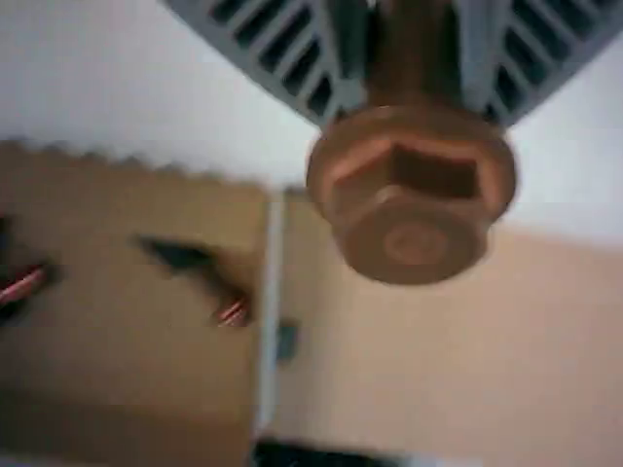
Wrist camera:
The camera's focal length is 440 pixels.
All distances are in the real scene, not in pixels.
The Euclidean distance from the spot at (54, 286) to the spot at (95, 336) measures 2 in.
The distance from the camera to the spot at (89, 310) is 12 in.
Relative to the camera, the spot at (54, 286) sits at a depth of 12 in.
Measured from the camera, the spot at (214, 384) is 12 in away.
